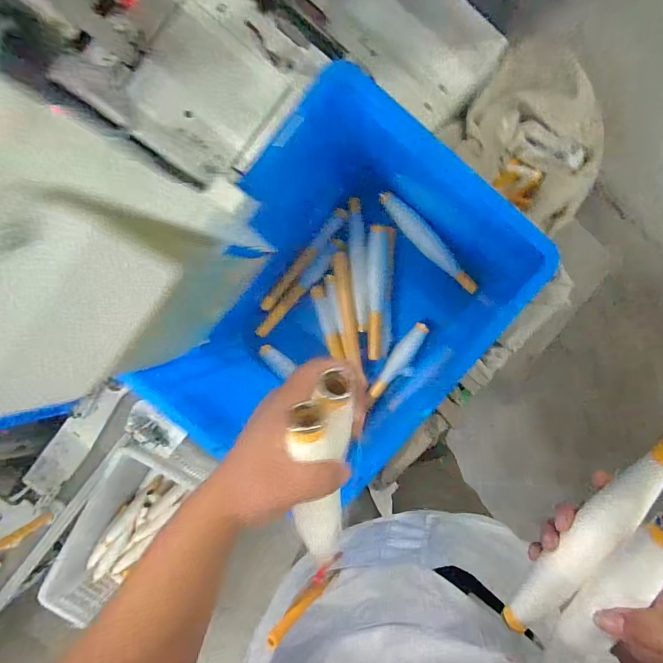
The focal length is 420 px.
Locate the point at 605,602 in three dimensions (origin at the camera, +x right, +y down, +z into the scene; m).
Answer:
(0.197, 0.194, 0.262)

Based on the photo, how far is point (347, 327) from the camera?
692 mm

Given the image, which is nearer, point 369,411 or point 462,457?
point 369,411

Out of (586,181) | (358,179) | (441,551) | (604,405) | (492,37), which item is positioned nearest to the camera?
(441,551)

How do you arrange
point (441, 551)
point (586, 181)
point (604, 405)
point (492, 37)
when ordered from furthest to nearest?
point (604, 405), point (586, 181), point (492, 37), point (441, 551)

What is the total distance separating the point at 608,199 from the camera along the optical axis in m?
1.064

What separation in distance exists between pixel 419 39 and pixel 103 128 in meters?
0.813

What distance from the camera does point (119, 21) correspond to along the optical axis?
1.070 m

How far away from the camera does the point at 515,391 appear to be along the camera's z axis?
1.183 m

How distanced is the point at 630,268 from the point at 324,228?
0.935 m

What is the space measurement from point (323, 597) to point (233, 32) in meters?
1.172

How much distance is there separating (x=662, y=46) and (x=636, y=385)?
914 millimetres

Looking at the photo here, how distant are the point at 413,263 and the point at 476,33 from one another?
0.634 meters

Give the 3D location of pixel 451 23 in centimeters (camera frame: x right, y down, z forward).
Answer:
(27.1, -66.2, 93.7)

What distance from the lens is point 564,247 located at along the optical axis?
109.5 centimetres

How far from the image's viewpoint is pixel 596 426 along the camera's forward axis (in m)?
1.149

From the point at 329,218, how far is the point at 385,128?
0.238 meters

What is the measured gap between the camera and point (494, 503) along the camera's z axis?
1.206m

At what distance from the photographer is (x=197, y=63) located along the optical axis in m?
1.098

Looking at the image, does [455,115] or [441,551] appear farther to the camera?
[455,115]

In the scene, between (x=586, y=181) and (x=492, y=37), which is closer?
(x=492, y=37)

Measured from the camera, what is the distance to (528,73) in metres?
1.125

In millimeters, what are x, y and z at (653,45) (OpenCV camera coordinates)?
(851, -747, 1041)
